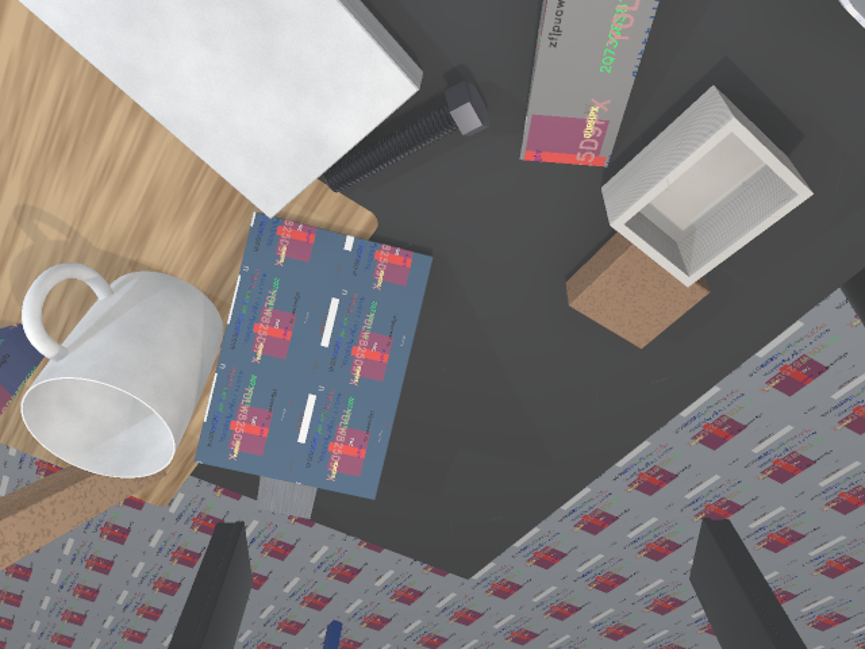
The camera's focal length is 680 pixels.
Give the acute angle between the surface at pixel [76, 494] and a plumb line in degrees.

1

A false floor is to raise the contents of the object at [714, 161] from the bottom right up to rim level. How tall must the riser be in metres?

0.036

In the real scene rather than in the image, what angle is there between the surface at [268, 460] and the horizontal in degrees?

40

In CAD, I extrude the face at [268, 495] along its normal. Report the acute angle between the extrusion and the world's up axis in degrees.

0

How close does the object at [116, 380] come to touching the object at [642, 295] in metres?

0.245

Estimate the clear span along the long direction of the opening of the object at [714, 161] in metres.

0.070

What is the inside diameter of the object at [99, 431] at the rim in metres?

0.090

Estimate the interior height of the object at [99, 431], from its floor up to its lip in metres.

0.100

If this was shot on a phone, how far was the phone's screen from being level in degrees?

40

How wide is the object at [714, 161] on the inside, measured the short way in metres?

0.055

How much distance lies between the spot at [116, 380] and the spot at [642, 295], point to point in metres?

0.318

